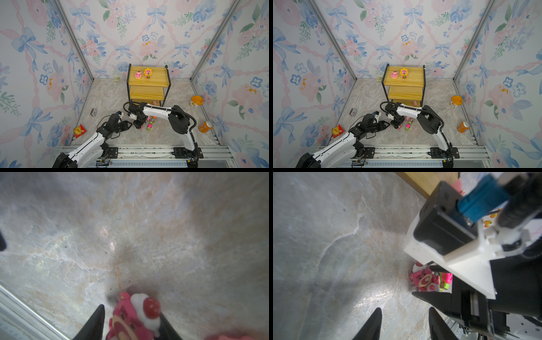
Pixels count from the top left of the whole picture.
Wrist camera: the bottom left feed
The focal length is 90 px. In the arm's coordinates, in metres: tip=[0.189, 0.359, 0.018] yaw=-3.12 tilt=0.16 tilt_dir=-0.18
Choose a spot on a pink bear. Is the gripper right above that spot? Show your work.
Pink bear: at (130, 320)
Where the gripper would land: (126, 309)
Error right in the image ≈ 0.006 m
Error up in the image ≈ 0.017 m, after correcting for the viewing angle (in raw pixels, the point is below the landing spot)
Image right, in the arm's axes = (cos(yaw), sin(yaw)) = (cos(-3.12), sin(-3.12)) = (-1.000, -0.022)
Image up, in the arm's axes = (-sin(yaw), cos(yaw)) = (0.022, -1.000)
Move = error right × image right + error up × image up = 0.006 × (-1.000, -0.022) + 0.017 × (0.022, -1.000) = (-0.006, -0.017) m
Goal = tip + move = (0.189, 0.359) + (-0.006, -0.017) = (0.183, 0.342) m
Distance to move = √((-0.006)² + (-0.017)²) = 0.018 m
Lined up (within 0.02 m)? 0.018 < 0.02, so yes
